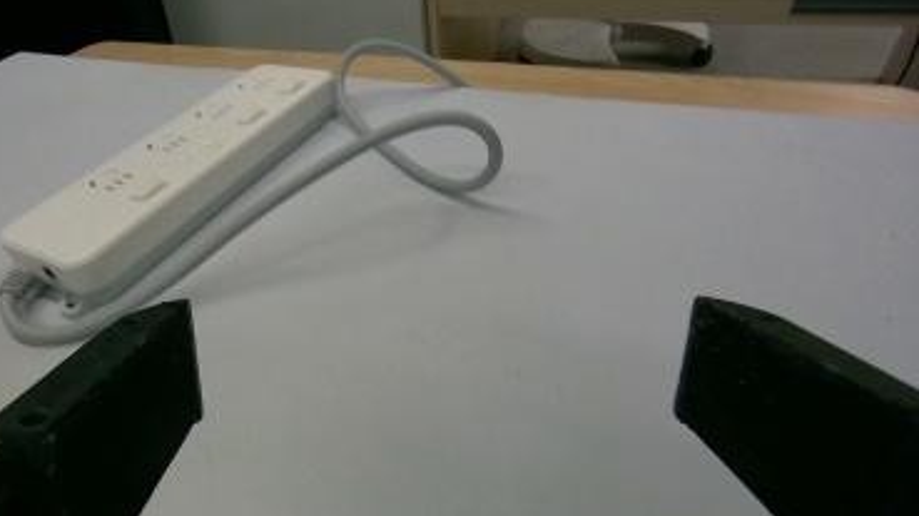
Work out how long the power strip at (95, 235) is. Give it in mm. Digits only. 211
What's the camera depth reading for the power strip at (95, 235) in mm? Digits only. 255
